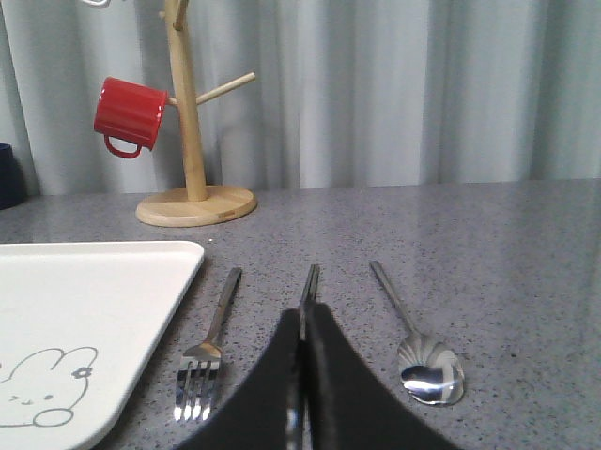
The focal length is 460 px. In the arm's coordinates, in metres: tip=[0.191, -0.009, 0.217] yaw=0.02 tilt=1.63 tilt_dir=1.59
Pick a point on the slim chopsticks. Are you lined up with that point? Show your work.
Slim chopsticks: pixel (310, 282)
Where the gripper would land if lowered vertically: below the image
Error right in the image: about -0.002 m
Error up in the image: about 0.251 m
Image right, in the arm's axes = (cos(yaw), sin(yaw)) = (cos(0.02), sin(0.02)) = (1.000, 0.020)
Image up, in the arm's axes = (-sin(yaw), cos(yaw)) = (-0.020, 1.000)
Move = error right * image right + error up * image up = -0.002 * (1.000, 0.020) + 0.251 * (-0.020, 1.000) = (-0.007, 0.251) m
Goal = tip + move = (0.191, -0.009) + (-0.007, 0.251) = (0.184, 0.242) m
Length of the move = sqrt((-0.007)^2 + 0.251^2) = 0.251 m
Lined up (within 0.02 m)? 0.251 >= 0.02, so no
